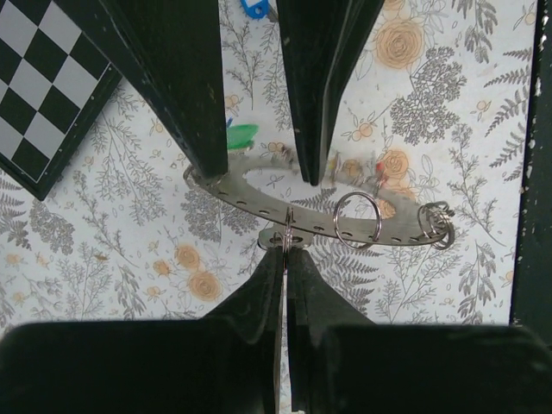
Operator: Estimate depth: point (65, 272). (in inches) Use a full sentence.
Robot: Looking through the camera, point (65, 272) is about 18.9 inches away.
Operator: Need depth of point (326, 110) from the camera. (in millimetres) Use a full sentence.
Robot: In camera coordinates, point (326, 110) has a depth of 105 millimetres.
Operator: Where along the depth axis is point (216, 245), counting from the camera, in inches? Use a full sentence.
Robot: Relative to the camera, point (216, 245) sits at a depth of 16.5 inches.
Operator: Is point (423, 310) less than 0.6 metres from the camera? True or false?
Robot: true
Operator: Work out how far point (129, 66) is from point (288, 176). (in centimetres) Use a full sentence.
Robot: The straight-line distance between point (129, 66) and point (288, 176) is 28.4 centimetres.
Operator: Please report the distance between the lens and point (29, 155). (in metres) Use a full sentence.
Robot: The camera sees point (29, 155) at a depth of 0.408 metres.
